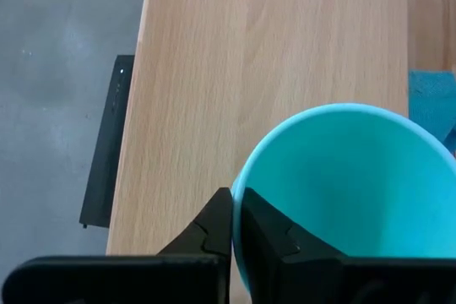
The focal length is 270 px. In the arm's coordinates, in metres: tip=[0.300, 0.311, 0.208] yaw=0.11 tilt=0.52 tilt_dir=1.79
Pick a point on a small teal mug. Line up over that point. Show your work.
Small teal mug: at (349, 167)
Going straight down, the gripper lands at: (237, 201)
Gap right in the image ≈ 0.052 m
Gap up in the image ≈ 0.015 m
Image right, in the arm's axes = (cos(yaw), sin(yaw)) = (cos(0.11), sin(0.11)) = (0.994, 0.110)
Image up, in the arm's axes = (-sin(yaw), cos(yaw)) = (-0.110, 0.994)
Move = gap right · image right + gap up · image up = 0.052 · (0.994, 0.110) + 0.015 · (-0.110, 0.994) = (0.050, 0.021) m
Goal = tip + move = (0.300, 0.311) + (0.050, 0.021) = (0.350, 0.332) m
Distance to move = √(0.050² + 0.021²) = 0.054 m
Lined up to begin with (within 0.02 m)? 0.054 ≥ 0.02, so no
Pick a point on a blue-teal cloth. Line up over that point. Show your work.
Blue-teal cloth: at (441, 108)
Going straight down, the gripper lands at: (237, 201)
Gap right in the image ≈ 0.219 m
Gap up in the image ≈ 0.097 m
Image right, in the arm's axes = (cos(yaw), sin(yaw)) = (cos(0.11), sin(0.11)) = (0.994, 0.110)
Image up, in the arm's axes = (-sin(yaw), cos(yaw)) = (-0.110, 0.994)
Move = gap right · image right + gap up · image up = 0.219 · (0.994, 0.110) + 0.097 · (-0.110, 0.994) = (0.207, 0.121) m
Goal = tip + move = (0.300, 0.311) + (0.207, 0.121) = (0.507, 0.432) m
Distance to move = √(0.207² + 0.121²) = 0.240 m
Lined up to begin with (within 0.02 m)? 0.240 ≥ 0.02, so no
